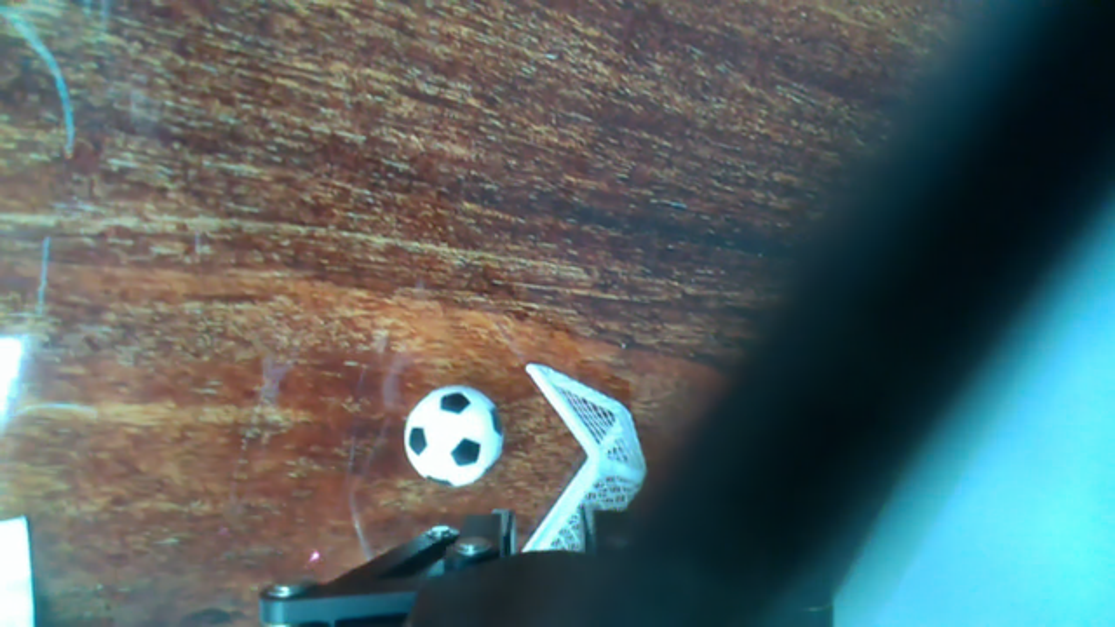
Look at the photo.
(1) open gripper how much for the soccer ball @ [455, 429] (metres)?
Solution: 0.034 m.
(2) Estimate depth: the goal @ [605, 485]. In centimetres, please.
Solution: 26.5 cm.
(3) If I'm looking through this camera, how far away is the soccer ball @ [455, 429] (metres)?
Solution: 0.272 m.
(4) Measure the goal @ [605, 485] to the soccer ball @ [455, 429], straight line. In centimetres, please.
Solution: 5.5 cm.
